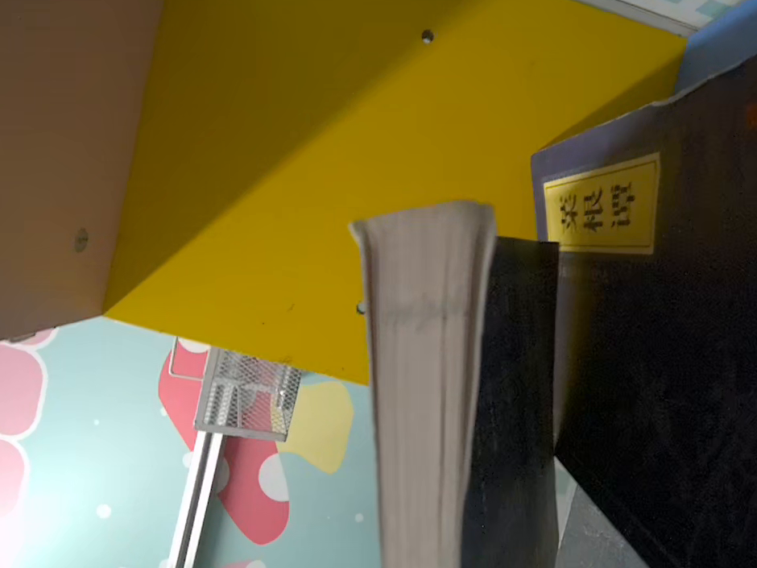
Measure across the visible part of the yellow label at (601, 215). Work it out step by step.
True span ~ 3.0 cm
Edge pixels: (601, 168), (601, 251)
Span in pixels = 251 - 168 = 83 px
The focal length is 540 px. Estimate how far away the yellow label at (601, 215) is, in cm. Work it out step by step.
Depth = focal length * true span / span in pixels = 540 * 3.0 / 83 = 19.5 cm
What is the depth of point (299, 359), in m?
0.27
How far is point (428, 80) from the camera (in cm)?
26.4
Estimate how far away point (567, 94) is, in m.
0.27
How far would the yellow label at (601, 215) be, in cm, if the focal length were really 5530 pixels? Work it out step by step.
Depth = focal length * true span / span in pixels = 5530 * 3.0 / 83 = 199.9 cm
